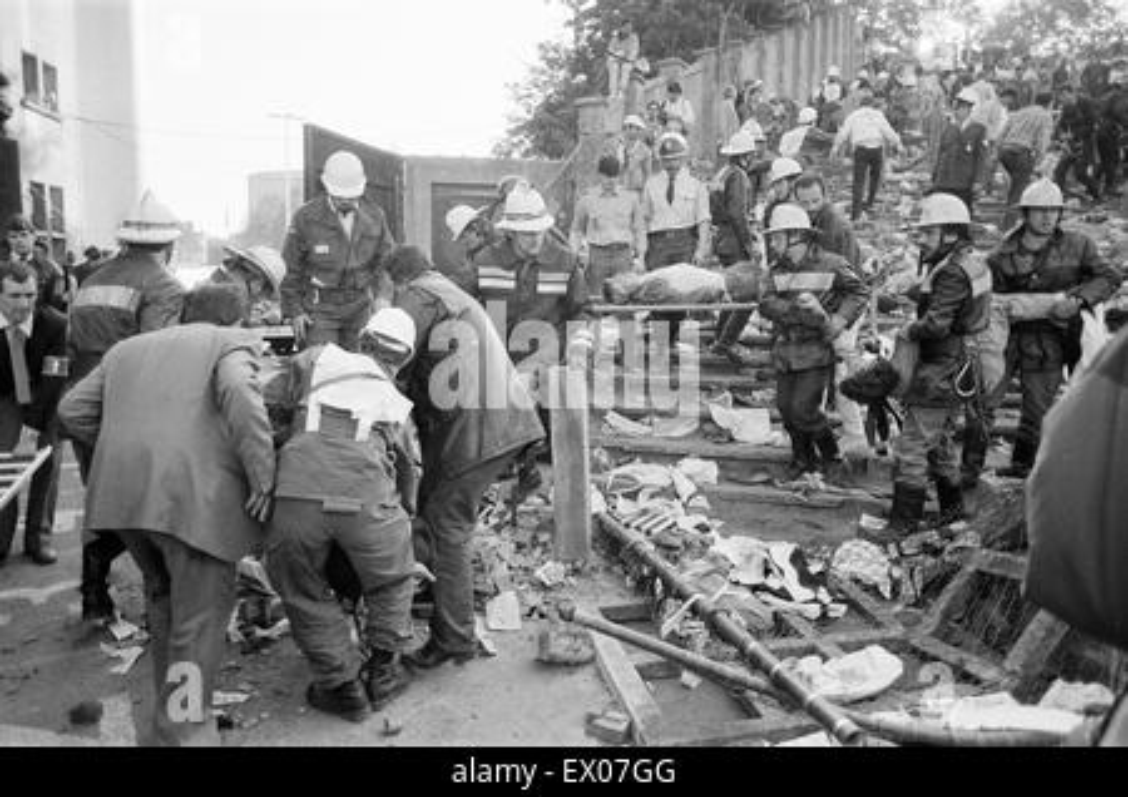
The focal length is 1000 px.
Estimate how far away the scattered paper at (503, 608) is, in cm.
500.8
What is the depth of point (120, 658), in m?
4.57
